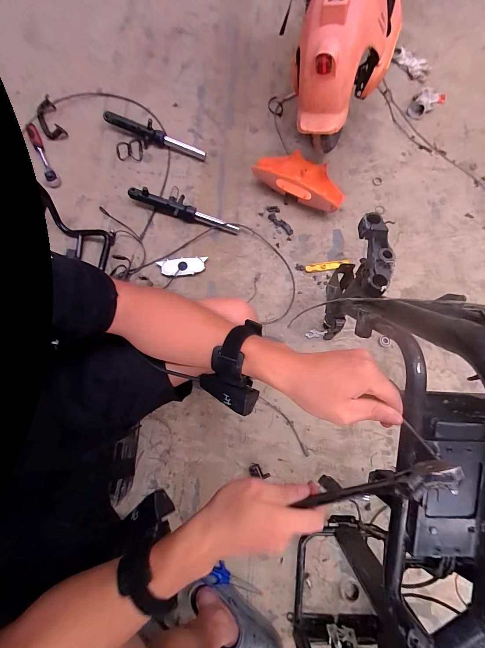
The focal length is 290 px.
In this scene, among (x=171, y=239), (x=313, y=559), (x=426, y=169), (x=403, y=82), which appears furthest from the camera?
(x=403, y=82)

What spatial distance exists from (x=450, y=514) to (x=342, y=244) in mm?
785

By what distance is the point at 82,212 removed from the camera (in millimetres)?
906

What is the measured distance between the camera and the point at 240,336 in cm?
31.8

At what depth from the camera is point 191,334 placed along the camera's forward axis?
1.071 feet

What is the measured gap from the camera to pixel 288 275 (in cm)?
89.9

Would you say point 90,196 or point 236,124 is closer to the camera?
point 90,196

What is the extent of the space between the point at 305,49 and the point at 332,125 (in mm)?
190

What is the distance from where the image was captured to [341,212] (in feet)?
3.16

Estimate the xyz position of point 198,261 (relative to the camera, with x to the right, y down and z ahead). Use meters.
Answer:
(-0.133, -0.191, 0.880)

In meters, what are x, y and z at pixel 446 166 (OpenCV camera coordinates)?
(0.737, -0.568, 1.044)

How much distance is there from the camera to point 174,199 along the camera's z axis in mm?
910

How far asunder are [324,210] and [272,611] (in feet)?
3.65

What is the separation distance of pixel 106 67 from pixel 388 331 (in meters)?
1.36

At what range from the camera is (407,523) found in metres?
0.30

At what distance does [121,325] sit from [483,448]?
411 millimetres

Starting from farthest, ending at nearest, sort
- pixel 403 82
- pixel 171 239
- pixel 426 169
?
pixel 403 82, pixel 426 169, pixel 171 239

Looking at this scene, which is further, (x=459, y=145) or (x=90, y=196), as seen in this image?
(x=459, y=145)

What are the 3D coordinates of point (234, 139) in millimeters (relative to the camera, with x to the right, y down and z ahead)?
(-27, -657, 1031)

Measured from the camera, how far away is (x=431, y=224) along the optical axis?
3.175ft

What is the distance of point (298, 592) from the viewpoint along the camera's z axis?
26.68 inches

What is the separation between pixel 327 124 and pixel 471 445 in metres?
0.81

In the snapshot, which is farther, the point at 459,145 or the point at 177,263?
the point at 459,145
